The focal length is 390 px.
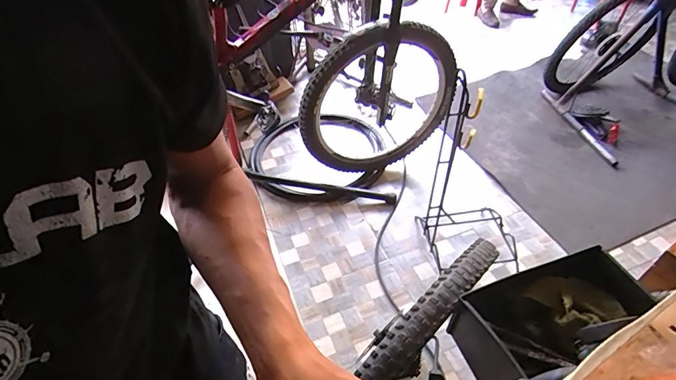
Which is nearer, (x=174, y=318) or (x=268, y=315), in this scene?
(x=268, y=315)

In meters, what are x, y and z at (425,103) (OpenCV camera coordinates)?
(0.479, -0.479, 2.161)

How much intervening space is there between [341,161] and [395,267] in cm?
52.1

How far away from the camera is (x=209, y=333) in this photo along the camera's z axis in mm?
505

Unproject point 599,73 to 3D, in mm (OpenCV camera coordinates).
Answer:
(1473, -659, 2208)

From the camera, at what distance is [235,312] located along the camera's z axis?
0.342 m

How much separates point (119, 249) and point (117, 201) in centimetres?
3.6

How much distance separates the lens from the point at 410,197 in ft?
5.876

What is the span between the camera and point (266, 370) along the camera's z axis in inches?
11.64

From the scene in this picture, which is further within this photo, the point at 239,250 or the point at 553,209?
the point at 553,209

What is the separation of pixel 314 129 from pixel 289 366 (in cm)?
133.5

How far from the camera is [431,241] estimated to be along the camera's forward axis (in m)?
1.561

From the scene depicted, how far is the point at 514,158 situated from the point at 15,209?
2.008m

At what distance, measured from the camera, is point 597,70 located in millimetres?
2220

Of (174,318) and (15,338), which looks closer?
(15,338)

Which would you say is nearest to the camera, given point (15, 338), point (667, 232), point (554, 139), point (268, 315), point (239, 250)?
point (15, 338)

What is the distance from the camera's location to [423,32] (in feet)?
4.632

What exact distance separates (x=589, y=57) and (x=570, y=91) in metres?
0.285

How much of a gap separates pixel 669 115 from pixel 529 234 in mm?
1205

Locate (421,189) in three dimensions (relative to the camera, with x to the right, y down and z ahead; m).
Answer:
(0.397, -0.002, 1.878)

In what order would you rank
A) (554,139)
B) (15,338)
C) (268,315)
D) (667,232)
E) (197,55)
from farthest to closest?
(554,139), (667,232), (268,315), (197,55), (15,338)

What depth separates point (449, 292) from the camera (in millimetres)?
697

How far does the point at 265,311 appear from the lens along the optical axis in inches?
12.54
